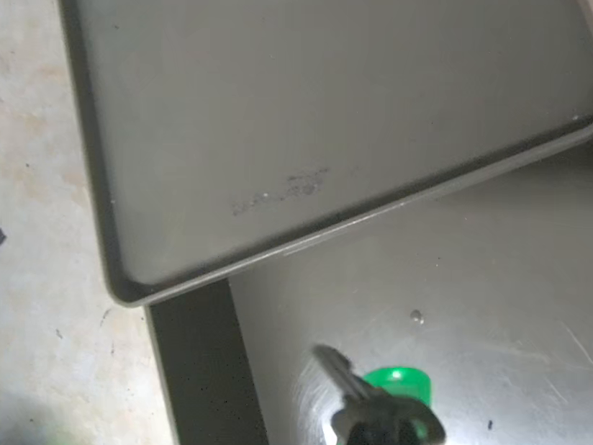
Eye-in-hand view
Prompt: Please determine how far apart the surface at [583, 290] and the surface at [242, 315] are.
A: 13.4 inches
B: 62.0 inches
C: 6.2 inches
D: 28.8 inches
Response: C

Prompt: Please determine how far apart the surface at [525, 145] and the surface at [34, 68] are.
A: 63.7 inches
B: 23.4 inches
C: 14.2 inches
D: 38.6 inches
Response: B

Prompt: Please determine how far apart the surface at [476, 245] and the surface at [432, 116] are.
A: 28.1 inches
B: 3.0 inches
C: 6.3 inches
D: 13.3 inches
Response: B

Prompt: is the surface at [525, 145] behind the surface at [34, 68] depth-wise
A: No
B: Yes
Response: A

